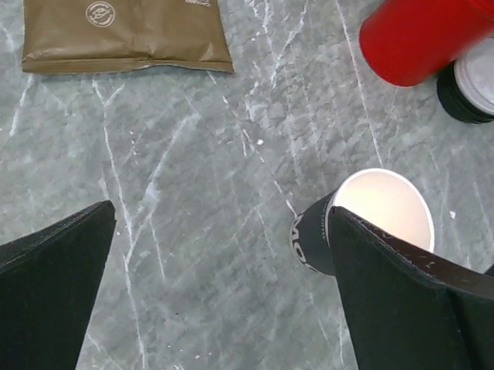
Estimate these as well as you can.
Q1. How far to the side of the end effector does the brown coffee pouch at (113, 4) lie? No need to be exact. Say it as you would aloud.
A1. Left: eleven centimetres

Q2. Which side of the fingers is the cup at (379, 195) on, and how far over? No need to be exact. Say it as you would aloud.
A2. Right: twelve centimetres

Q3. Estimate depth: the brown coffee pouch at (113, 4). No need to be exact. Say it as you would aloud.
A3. Thirty-five centimetres

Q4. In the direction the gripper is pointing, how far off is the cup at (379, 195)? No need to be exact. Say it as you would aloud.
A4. Ten centimetres

